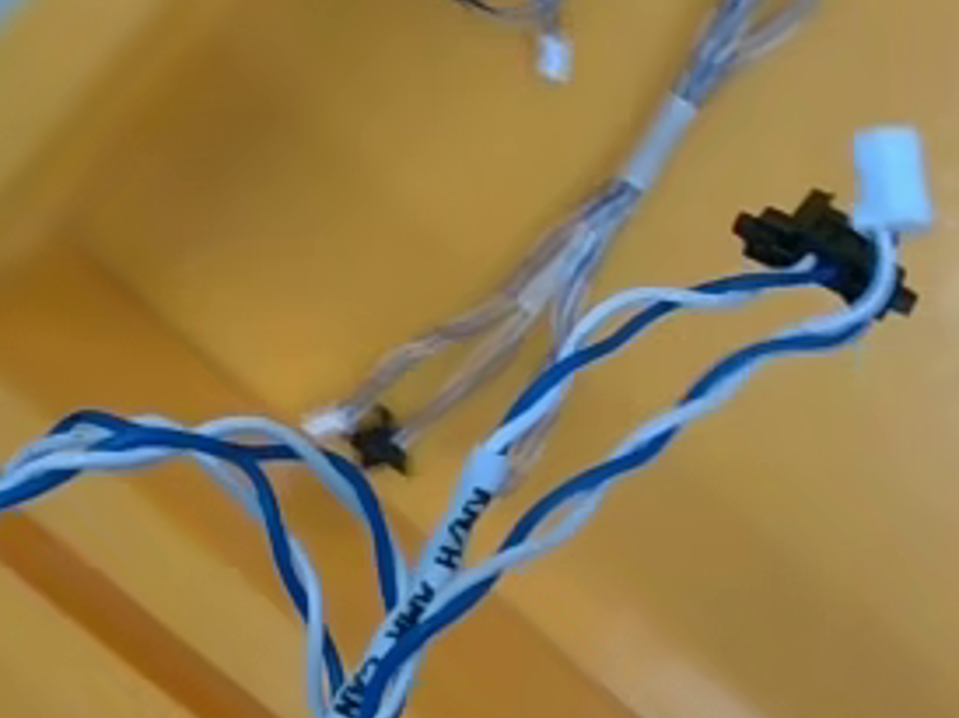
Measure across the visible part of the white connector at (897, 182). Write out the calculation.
True span ≈ 1.4 cm
Endpoints: (859, 182), (929, 182)
Span in the image = 929 - 859 = 70 px
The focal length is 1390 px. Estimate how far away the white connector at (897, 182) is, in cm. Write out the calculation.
Distance = focal length × true span / span in the image = 1390 × 1.4 / 70 = 27.8 cm
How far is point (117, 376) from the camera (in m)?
0.255
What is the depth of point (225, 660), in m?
0.230
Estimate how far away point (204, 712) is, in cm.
23.4
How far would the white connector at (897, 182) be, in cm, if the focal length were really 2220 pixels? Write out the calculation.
Distance = focal length × true span / span in the image = 2220 × 1.4 / 70 = 44.4 cm
